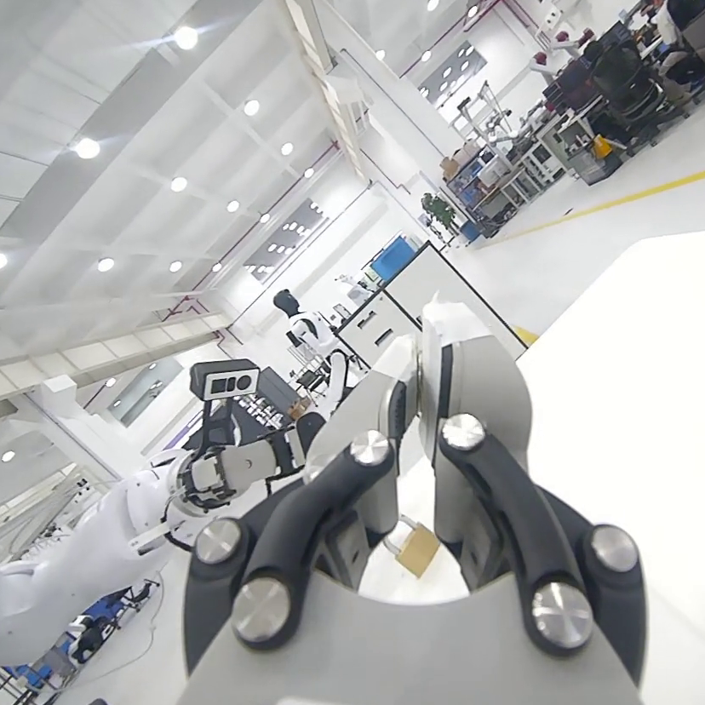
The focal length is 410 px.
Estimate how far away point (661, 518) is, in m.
0.26
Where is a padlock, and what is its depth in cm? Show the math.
Location: (417, 552)
Edges: (399, 562), (425, 526)
Size in pixels = √((425 − 399)² + (562 − 526)²) = 44 px
Physical size ≈ 4.5 cm
Depth = focal length × physical size / size in pixels = 410 × 4.5 / 44 = 41.9 cm
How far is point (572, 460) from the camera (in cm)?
36.5
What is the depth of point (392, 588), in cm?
43.6
